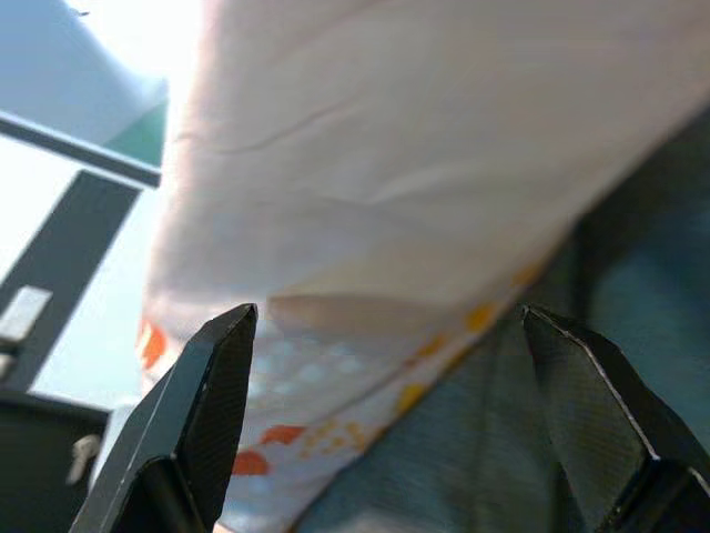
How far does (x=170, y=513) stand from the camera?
6.9cm

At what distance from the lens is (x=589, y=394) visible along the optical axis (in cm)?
8.2

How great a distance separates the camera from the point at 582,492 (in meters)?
0.081

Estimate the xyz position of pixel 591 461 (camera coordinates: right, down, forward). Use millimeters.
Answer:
(42, 36, 80)

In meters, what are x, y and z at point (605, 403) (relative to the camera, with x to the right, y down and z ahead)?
(0.043, 0.025, 0.078)

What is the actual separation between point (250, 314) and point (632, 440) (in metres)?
0.078

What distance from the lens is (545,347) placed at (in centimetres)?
9.8

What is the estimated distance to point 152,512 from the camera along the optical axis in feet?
0.216

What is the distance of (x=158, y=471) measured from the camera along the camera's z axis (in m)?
0.065

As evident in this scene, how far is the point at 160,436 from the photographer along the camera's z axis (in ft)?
0.223

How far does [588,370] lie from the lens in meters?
0.083

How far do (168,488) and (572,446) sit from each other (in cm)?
7.3

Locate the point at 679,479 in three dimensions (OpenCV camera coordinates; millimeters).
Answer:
(47, 32, 65)

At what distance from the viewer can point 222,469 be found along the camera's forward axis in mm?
82

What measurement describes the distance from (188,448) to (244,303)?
0.049 metres

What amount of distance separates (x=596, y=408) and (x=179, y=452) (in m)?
0.071

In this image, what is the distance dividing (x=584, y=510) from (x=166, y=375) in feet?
0.254

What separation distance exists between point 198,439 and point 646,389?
76mm
